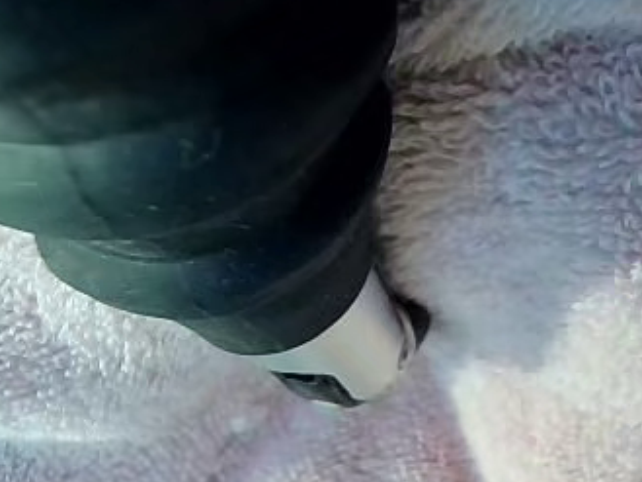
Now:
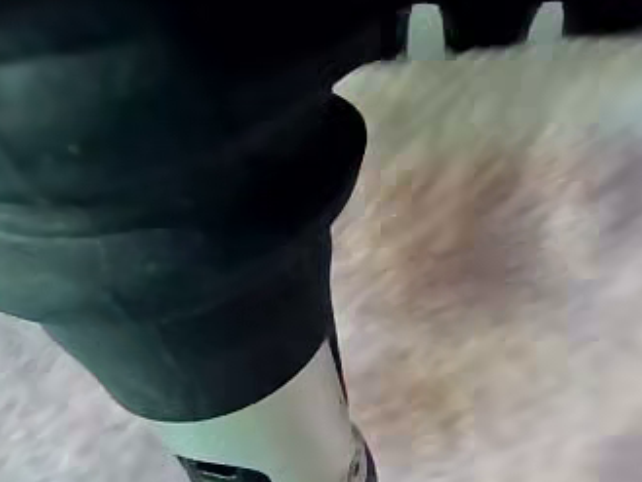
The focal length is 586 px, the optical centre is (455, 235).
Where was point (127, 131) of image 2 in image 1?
on the gripper
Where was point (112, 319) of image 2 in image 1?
on the gripper
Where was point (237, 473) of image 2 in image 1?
on the gripper
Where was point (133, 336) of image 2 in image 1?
on the gripper
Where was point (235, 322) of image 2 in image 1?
on the gripper
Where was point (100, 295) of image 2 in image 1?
on the gripper
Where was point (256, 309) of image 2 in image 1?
on the gripper
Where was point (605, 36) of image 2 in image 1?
moved
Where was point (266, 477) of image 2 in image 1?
on the gripper
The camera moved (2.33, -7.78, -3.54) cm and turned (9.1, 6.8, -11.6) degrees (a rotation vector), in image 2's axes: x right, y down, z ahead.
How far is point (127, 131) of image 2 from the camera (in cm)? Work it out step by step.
Match in image 1: it moves with the camera, so can't triangulate
Depth by eye ~ 5.0 cm
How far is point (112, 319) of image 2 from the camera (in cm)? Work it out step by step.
Match in image 1: it moves with the camera, so can't triangulate
Depth by eye ~ 6.2 cm
